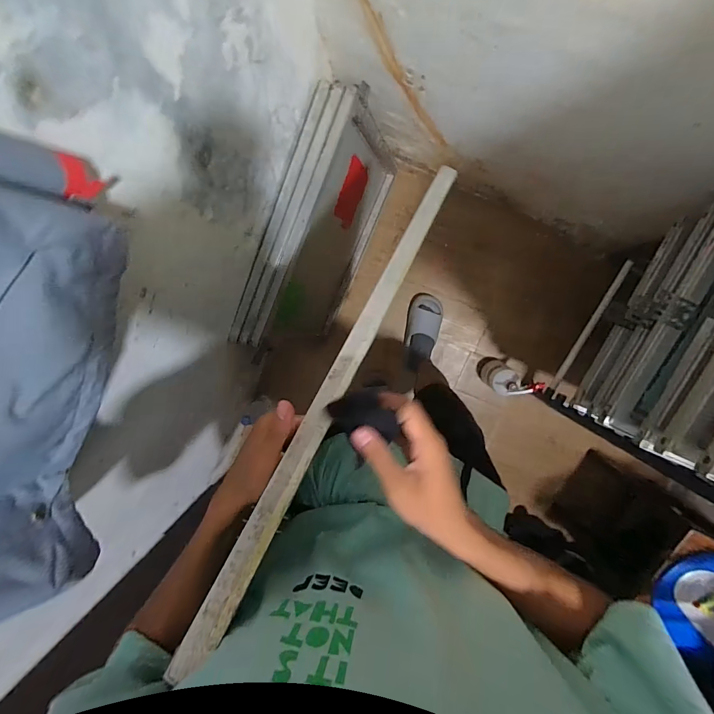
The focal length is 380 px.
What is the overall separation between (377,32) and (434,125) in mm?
314

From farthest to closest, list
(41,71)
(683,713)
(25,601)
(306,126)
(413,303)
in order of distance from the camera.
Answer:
1. (413,303)
2. (306,126)
3. (25,601)
4. (41,71)
5. (683,713)

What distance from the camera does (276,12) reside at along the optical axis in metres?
0.64

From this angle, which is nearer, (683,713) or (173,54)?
(683,713)

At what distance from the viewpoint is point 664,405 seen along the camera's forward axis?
2.161 feet

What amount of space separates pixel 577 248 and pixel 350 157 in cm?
84.6

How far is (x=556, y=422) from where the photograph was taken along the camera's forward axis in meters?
1.42

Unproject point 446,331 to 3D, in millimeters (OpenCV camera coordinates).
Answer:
(332, -94, 1411)

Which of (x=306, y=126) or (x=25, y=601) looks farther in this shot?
(x=306, y=126)

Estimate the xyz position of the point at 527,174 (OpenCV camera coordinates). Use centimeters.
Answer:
(47.8, -51.1, 107.0)

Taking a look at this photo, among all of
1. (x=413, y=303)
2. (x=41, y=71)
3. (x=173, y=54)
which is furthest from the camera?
(x=413, y=303)

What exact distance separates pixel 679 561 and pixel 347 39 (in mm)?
1471

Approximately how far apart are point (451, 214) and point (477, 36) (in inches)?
27.11

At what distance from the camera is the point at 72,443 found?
0.43 metres

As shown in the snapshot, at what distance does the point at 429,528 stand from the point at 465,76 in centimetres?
86.3

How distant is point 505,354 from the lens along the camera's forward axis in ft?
4.61

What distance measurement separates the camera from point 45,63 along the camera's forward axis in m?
0.34

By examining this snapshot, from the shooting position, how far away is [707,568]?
0.90 m

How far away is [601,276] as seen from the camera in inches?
51.68

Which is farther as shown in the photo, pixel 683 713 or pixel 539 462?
pixel 539 462

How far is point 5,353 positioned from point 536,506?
1.60 metres

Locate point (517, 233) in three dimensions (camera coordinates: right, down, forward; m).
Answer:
(0.566, -0.436, 1.347)

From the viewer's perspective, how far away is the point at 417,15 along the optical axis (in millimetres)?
664
